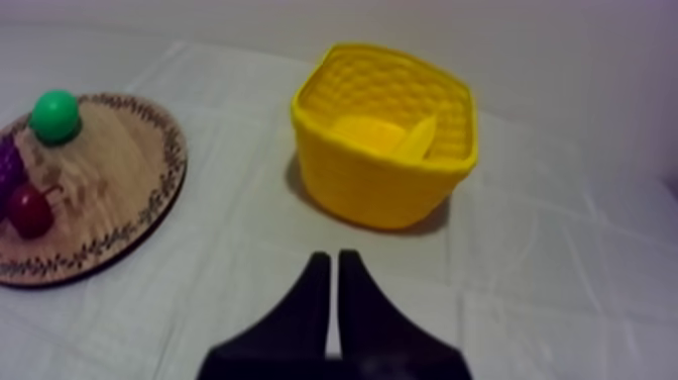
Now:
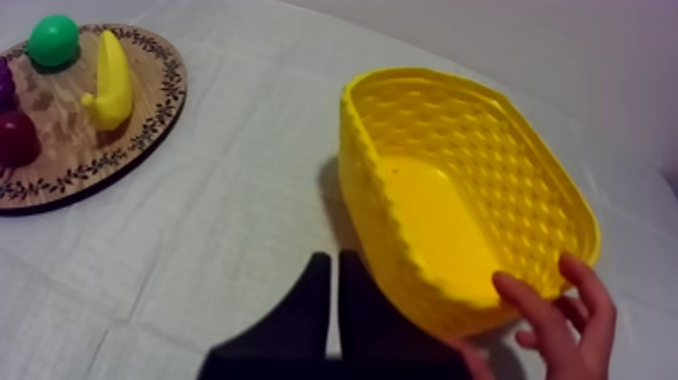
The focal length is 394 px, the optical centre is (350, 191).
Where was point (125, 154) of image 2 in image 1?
[135, 227]
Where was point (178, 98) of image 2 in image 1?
[179, 168]
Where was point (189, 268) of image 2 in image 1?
[204, 332]
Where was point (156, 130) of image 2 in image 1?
[162, 202]
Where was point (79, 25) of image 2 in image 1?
[78, 96]
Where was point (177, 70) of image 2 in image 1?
[176, 138]
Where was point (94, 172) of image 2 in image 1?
[107, 247]
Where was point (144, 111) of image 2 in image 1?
[149, 183]
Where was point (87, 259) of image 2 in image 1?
[109, 328]
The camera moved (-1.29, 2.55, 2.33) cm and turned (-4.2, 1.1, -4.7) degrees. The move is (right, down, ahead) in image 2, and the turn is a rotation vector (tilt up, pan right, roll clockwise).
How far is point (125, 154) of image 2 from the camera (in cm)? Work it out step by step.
In image 1: (135, 227)
Lens distortion: too large to triangulate
Depth ≈ 29.8 cm
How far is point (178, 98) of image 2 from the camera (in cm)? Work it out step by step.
In image 1: (179, 168)
Lens distortion: too large to triangulate
Depth ≈ 35.7 cm
